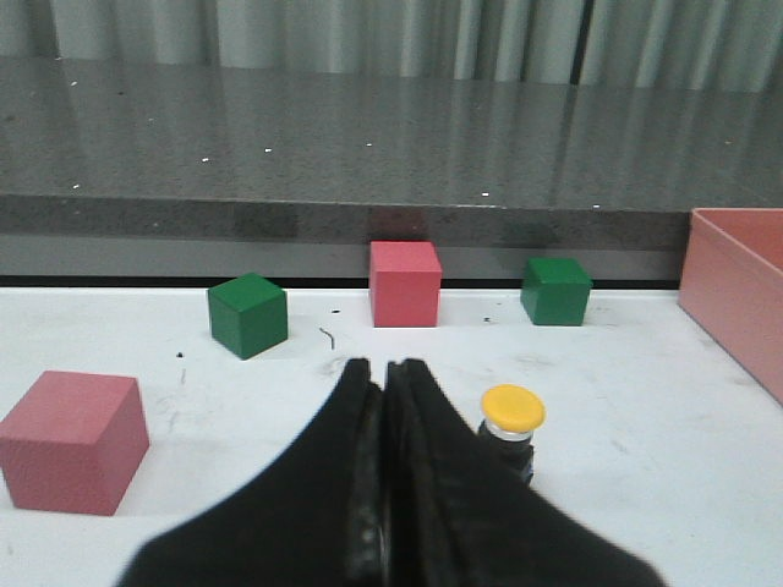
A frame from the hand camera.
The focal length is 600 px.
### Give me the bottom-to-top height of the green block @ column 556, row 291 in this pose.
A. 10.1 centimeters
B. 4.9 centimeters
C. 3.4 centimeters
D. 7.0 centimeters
B

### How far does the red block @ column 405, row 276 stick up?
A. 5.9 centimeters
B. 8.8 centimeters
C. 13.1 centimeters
A

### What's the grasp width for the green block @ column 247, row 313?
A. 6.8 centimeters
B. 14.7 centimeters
A

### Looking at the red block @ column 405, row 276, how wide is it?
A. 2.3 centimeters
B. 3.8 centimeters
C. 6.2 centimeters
C

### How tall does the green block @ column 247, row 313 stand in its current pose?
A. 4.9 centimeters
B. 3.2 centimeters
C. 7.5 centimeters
A

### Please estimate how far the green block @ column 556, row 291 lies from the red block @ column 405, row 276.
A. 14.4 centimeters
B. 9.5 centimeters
A

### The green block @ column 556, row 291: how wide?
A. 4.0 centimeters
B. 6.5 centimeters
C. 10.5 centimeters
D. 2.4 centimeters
B

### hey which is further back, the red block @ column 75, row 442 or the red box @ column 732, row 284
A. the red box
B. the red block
A

